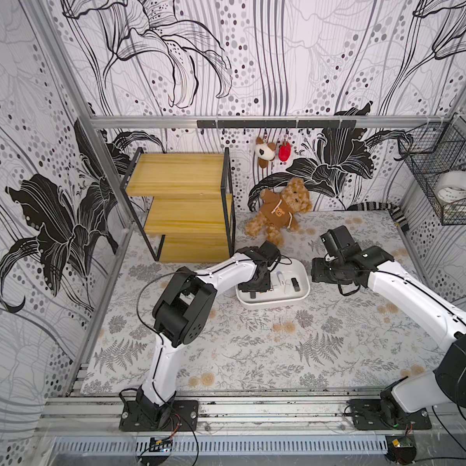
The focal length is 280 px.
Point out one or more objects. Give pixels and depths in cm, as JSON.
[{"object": "wooden shelf black metal frame", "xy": [191, 193], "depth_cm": 81.2}, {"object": "brown teddy bear", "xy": [277, 213], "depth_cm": 112.5}, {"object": "white tape roll", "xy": [455, 185], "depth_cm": 73.5}, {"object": "striped fabric piece", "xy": [396, 211], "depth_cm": 123.2}]
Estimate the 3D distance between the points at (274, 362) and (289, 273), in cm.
30.5
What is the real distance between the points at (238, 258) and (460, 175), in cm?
62.1
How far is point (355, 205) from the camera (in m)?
1.239
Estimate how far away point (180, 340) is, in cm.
53.8
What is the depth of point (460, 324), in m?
0.449
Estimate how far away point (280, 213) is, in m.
1.126
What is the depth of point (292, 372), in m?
0.825
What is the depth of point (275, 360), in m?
0.846
